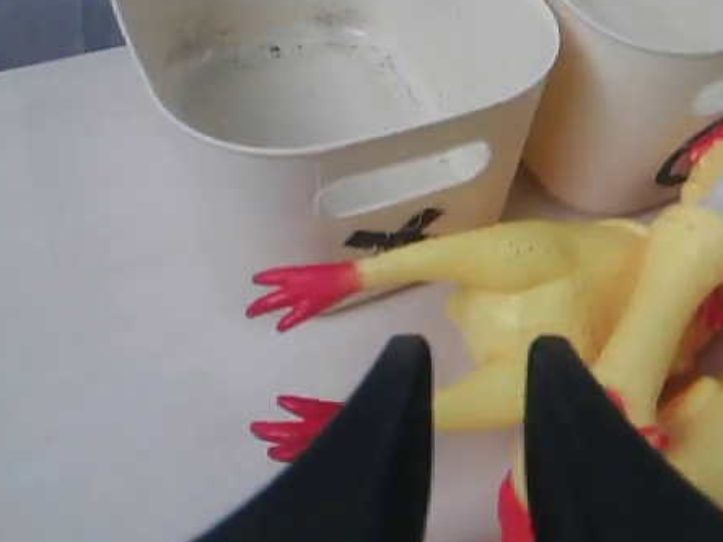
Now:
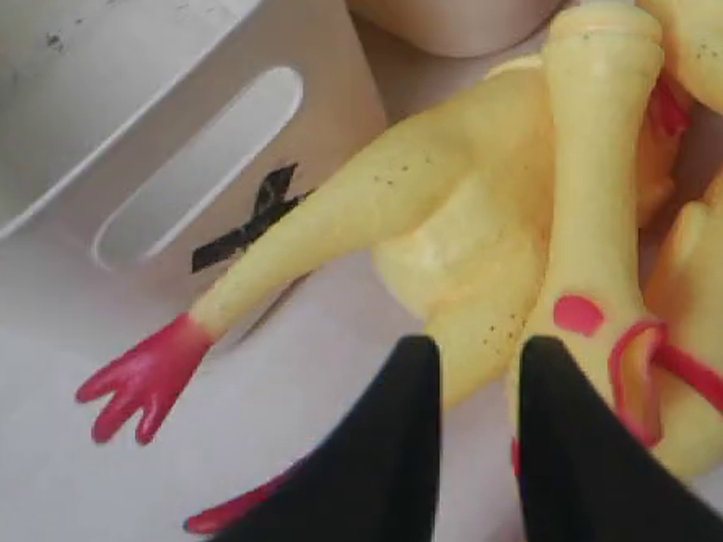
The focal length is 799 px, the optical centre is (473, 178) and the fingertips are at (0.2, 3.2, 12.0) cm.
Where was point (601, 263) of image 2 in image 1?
[638, 378]
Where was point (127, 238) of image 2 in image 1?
[335, 199]
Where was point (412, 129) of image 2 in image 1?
[545, 228]
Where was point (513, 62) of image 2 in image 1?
[622, 222]
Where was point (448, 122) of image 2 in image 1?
[568, 237]
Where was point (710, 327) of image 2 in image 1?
[690, 464]
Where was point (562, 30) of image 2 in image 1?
[674, 215]
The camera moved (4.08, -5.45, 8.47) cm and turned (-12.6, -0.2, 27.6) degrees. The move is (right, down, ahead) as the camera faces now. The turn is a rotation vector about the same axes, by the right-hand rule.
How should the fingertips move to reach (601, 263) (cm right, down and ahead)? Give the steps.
Same point in image 1: (638, 378)
Lens distortion: small
Without the rotation = (638, 378) rotated by (12.6, 0.2, -27.6) degrees = (669, 108)
Parallax in y = 108 − 263 = -155 px
Pixels from centre = 108 − 178 = -70 px
Depth = (focal length × move down − pixels from centre × move ahead) / parallax = (799 × (-5.45) − (-70) × 8.47) / (-155) = (-4354.55 − (-592.9)) / (-155) = -3761.65 / (-155) = 24.3 cm
Right of the camera = (x − centre x) × depth / focal length = (601 − 473) × 24.3 / 799 = 3.9 cm
Down from the camera = (y − centre y) × depth / focal length = (263 − 178) × 24.3 / 799 = 2.6 cm
Offset = (right, down, depth) − fingertips = (3.9, 2.6, 24.3) − (0.2, 3.2, 12.0) = (3.7, -0.6, 12.3) cm
Between the fingers? no
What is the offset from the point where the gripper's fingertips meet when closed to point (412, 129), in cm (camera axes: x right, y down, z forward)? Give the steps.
Same point in image 1: (545, 228)
Lens distortion: small
Without the rotation = (545, 228) rotated by (12.6, 0.2, -27.6) degrees = (522, 17)
Parallax in y = 17 − 129 = -112 px
Pixels from centre = 17 − 178 = -161 px
Depth = (focal length × move down − pixels from centre × move ahead) / parallax = (799 × (-5.45) − (-161) × 8.47) / (-112) = (-4354.55 − (-1363.67)) / (-112) = -2990.88 / (-112) = 26.7 cm
Right of the camera = (x − centre x) × depth / focal length = (412 − 473) × 26.7 / 799 = -2.0 cm
Down from the camera = (y − centre y) × depth / focal length = (129 − 178) × 26.7 / 799 = -1.6 cm
Offset = (right, down, depth) − fingertips = (-2.0, -1.6, 26.7) − (0.2, 3.2, 12.0) = (-2.2, -4.8, 14.7) cm
Between the fingers? no
